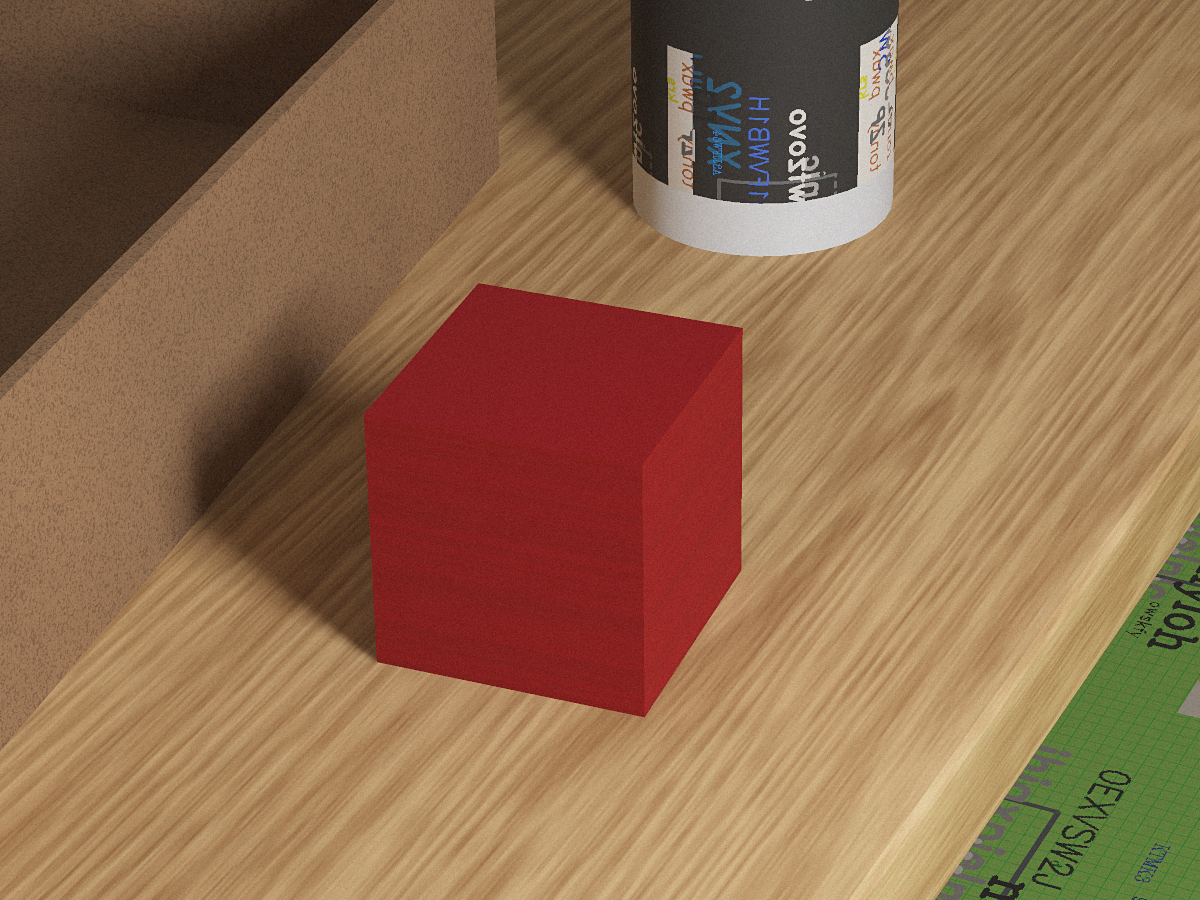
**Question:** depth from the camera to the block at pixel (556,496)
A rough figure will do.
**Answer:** 76cm

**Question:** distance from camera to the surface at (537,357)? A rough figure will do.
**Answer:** 79cm

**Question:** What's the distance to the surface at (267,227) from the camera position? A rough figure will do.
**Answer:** 86cm

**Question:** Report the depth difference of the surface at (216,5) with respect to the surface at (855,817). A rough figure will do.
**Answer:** 26cm

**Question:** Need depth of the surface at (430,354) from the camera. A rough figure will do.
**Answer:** 79cm

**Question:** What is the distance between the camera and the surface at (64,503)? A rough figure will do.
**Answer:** 78cm

